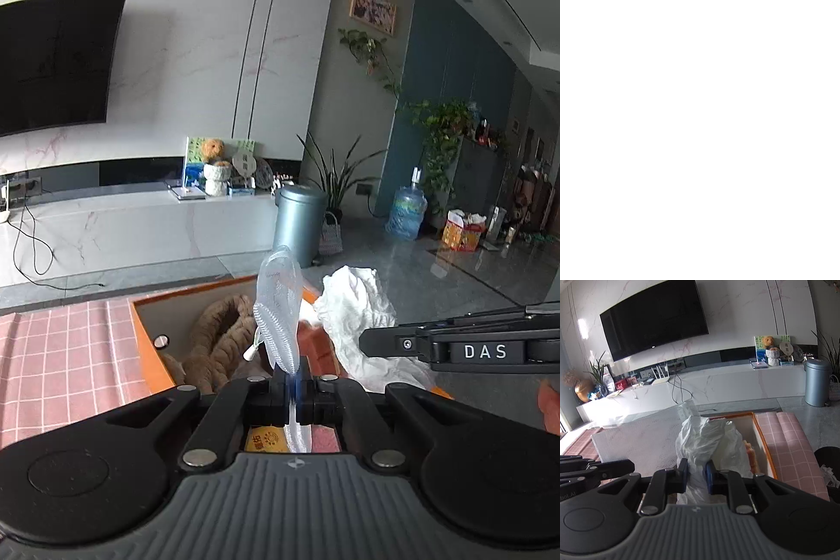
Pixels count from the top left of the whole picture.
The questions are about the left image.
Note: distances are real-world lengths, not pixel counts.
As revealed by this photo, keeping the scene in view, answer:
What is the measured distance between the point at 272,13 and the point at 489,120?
2.73 metres

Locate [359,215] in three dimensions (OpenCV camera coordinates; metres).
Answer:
(0.611, -0.501, 2.408)

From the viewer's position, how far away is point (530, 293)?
190.3 cm

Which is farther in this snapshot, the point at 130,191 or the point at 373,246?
the point at 373,246

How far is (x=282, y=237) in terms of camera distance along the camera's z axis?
1646 mm

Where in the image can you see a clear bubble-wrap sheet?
(279, 310)

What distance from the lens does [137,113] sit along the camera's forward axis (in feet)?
4.35

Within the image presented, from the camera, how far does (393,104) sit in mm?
2047

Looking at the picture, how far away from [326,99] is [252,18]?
72.3 centimetres

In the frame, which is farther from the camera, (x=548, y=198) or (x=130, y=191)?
(x=548, y=198)

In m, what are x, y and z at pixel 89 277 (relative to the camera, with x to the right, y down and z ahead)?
(-0.884, -0.016, 1.310)

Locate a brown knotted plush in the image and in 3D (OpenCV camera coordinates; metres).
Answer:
(221, 336), at (-0.073, 0.069, 0.387)

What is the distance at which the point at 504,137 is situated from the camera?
104.42 inches

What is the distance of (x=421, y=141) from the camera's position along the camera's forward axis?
2335mm

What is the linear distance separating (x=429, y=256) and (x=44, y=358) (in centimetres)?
231.0

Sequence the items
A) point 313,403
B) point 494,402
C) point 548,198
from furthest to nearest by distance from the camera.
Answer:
point 548,198, point 494,402, point 313,403

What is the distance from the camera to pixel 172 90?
135.2 cm

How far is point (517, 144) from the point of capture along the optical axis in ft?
10.47

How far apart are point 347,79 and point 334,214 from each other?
942 mm
